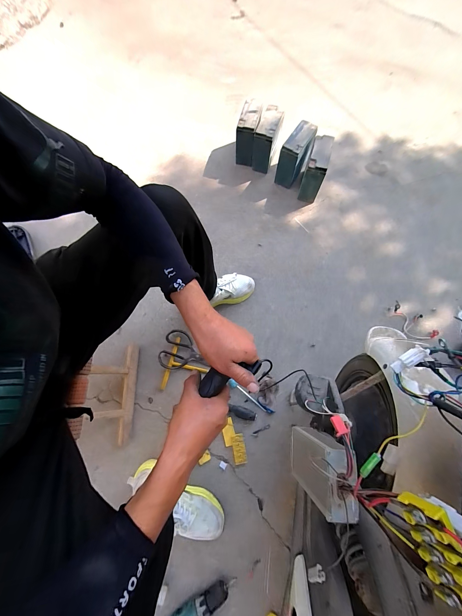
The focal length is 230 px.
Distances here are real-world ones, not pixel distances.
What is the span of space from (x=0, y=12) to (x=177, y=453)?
2125 millimetres

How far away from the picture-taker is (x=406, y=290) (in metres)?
0.865

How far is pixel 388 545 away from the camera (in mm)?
276

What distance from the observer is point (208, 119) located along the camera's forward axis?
118.1 centimetres

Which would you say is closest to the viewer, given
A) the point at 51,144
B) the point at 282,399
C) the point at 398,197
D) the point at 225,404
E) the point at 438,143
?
the point at 51,144

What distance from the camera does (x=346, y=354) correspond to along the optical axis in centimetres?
78.2

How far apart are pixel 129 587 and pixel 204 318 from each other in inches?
10.89

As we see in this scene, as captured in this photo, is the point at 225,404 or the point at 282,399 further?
the point at 282,399

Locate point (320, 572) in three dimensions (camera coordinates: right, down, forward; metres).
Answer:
(0.107, 0.318, 0.279)

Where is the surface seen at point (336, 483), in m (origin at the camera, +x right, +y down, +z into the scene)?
(0.142, 0.236, 0.312)

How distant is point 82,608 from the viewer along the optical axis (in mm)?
201

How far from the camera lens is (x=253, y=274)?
2.907 ft

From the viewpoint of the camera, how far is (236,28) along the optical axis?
122.9 cm

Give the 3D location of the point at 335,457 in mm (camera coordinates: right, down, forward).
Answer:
(144, 206, 320)

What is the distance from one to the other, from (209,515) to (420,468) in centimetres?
54.5

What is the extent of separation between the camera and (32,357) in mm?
293

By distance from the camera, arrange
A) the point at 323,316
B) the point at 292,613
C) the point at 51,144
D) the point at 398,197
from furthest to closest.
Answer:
the point at 398,197 > the point at 323,316 > the point at 292,613 > the point at 51,144

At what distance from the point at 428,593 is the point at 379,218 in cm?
109.3

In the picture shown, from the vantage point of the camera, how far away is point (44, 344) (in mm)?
304

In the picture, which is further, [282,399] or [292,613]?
[282,399]

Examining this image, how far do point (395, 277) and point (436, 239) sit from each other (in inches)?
10.81

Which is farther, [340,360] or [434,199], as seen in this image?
[434,199]

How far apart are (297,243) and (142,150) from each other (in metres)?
1.142
